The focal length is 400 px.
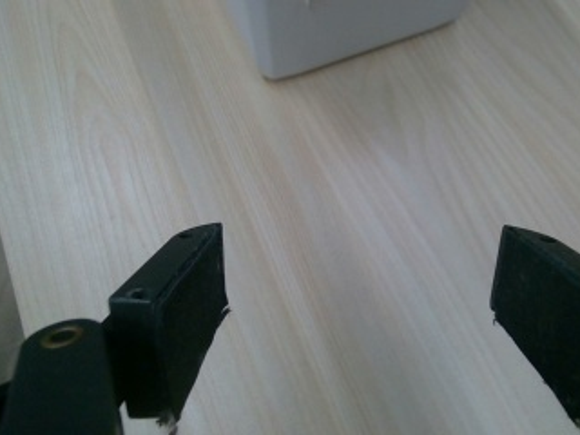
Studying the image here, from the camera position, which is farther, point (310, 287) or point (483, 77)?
point (483, 77)

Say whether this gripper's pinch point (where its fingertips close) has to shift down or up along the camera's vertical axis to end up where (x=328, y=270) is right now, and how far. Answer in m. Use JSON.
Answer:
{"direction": "down", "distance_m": 0.025}

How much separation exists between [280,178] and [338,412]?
0.453 feet

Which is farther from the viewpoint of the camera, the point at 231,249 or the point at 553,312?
the point at 231,249

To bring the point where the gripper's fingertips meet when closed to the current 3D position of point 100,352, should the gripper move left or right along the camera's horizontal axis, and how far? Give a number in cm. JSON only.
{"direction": "left", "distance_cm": 4.6}

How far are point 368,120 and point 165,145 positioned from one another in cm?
13.2

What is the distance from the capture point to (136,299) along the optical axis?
0.067 meters

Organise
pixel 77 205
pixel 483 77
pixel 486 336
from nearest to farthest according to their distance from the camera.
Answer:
pixel 486 336 < pixel 77 205 < pixel 483 77

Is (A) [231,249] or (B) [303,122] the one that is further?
(B) [303,122]

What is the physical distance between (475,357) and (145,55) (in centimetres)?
28.4

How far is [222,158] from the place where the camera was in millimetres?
252

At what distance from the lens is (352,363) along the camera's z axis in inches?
8.50

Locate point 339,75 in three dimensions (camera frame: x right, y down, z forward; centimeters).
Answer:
(3.5, -9.8, 26.9)

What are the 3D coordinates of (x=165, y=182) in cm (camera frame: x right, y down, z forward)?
(-7.6, -2.2, 24.9)

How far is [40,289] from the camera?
0.761 feet

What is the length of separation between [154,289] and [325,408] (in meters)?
0.172

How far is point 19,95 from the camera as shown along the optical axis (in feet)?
0.879

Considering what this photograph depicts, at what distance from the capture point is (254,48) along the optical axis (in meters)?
0.237

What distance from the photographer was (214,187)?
0.247 m

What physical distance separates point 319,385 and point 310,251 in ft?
0.244

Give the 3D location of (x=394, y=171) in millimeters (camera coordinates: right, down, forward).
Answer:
(67, -30, 248)

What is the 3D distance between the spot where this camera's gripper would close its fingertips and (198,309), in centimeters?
4.8

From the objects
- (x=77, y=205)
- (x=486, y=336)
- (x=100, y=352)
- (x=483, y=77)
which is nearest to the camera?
(x=100, y=352)

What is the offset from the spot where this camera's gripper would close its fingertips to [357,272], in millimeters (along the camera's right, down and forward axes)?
(23, 26, 119)

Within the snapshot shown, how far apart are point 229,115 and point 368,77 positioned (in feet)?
0.324

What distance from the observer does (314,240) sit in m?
0.236

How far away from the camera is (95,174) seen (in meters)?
0.251
